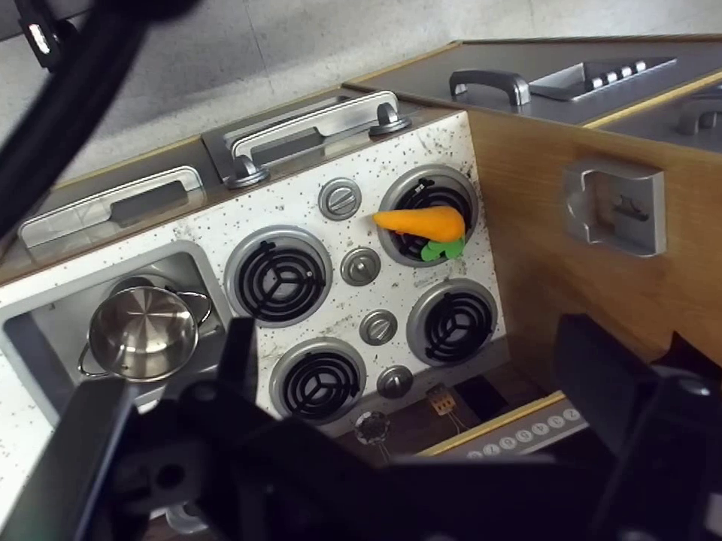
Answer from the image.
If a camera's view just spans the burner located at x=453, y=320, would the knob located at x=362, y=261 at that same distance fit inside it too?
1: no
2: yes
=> 2: yes
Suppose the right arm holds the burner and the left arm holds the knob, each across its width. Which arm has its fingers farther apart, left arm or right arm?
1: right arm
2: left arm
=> 1: right arm
